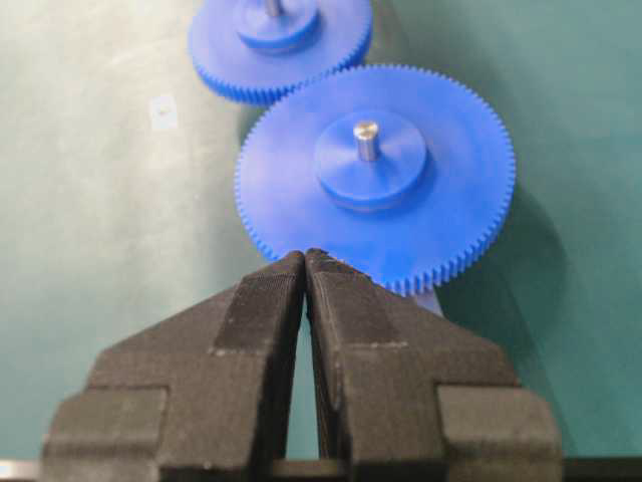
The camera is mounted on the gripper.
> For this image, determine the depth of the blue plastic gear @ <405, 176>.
32.7 cm.
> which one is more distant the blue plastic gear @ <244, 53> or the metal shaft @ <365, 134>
The blue plastic gear.
